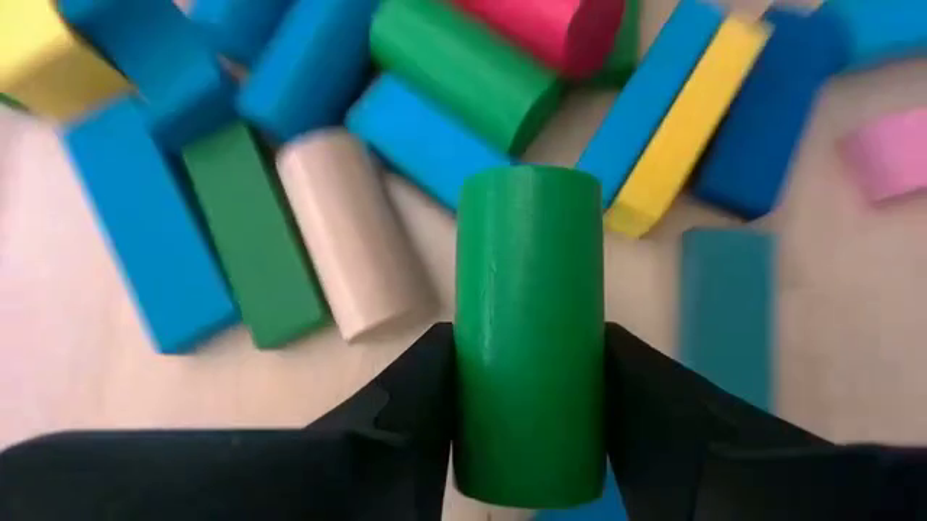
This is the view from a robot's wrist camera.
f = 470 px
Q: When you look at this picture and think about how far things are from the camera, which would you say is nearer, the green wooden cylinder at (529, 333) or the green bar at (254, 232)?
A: The green wooden cylinder.
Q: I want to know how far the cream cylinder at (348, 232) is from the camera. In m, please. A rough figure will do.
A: 0.14 metres.
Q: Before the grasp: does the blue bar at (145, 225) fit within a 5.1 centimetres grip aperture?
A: Yes.
